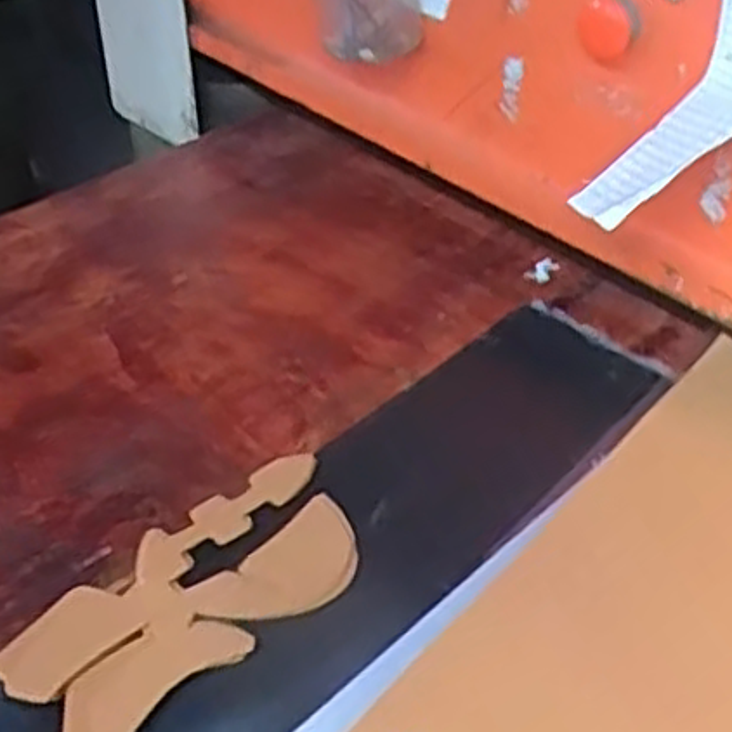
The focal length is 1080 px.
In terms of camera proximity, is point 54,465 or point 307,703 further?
point 54,465

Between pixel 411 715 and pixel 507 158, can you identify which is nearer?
pixel 411 715

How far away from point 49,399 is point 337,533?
9.74 inches

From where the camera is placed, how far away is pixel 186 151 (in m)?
1.024

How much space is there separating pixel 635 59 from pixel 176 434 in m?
0.380

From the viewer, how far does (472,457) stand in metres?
0.664

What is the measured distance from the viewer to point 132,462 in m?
0.712

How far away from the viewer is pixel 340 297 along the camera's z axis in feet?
2.760

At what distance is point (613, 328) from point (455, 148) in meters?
0.178

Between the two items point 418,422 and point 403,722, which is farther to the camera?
point 418,422

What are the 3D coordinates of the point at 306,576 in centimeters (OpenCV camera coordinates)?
(-3.3, 11.8, 61.6)

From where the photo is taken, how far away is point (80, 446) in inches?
28.55

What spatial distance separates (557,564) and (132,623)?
0.230 meters

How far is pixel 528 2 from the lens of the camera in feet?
2.304

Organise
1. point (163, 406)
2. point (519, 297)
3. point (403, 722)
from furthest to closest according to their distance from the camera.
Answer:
1. point (519, 297)
2. point (163, 406)
3. point (403, 722)

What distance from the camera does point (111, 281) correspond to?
33.63 inches

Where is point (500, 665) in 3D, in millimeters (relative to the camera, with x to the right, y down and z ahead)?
(67, 148, 540)

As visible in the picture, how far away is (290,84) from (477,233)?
19.9 centimetres

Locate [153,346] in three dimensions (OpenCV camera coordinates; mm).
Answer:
(-155, -15, 800)

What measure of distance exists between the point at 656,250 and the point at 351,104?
29.4 cm

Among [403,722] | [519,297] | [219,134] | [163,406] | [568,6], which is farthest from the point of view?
[219,134]

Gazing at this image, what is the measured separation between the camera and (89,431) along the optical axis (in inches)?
29.00

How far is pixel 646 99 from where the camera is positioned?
65.8cm
